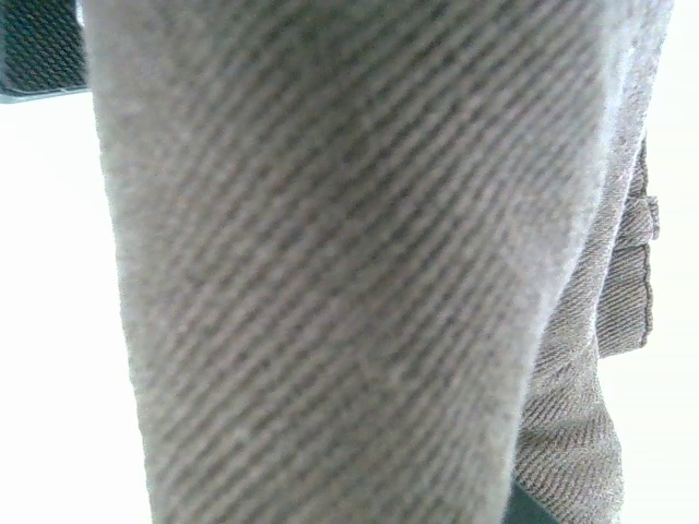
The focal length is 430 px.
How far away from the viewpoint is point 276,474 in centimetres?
5.0

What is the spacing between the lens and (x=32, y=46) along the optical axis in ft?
0.28

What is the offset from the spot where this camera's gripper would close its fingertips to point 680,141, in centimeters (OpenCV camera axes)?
(11.2, -7.7, 5.3)

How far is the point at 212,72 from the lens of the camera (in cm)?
4.6

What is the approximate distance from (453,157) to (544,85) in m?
0.02

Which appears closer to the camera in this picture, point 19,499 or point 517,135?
point 517,135

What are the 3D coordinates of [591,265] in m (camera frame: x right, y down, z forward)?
(0.052, 0.001, 0.094)

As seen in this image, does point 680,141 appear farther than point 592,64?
Yes

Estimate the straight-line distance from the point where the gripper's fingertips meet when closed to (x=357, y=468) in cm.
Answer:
4.3

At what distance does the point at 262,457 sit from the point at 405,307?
2.5cm

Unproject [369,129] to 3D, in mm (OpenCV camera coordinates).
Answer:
(2, -15, 48)

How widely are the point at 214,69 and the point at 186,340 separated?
0.03 meters

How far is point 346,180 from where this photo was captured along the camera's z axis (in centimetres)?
4.9

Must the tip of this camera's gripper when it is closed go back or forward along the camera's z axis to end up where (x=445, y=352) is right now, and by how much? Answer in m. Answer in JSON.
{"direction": "back", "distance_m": 0.040}

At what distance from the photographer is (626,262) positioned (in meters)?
0.13

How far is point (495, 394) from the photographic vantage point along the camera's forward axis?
0.06 metres

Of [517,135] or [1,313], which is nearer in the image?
[517,135]

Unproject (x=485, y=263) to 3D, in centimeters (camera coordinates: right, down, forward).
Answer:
(1.7, 0.0, 5.6)

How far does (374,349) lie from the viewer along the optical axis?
52 millimetres

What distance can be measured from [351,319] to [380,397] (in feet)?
0.04

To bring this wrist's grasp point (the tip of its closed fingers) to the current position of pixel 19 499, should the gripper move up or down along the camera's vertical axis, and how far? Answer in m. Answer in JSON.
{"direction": "down", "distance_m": 0.040}

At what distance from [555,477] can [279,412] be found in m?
0.09

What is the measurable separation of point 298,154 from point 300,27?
0.042 ft

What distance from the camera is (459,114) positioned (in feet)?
0.17

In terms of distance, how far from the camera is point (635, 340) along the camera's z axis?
0.13 m
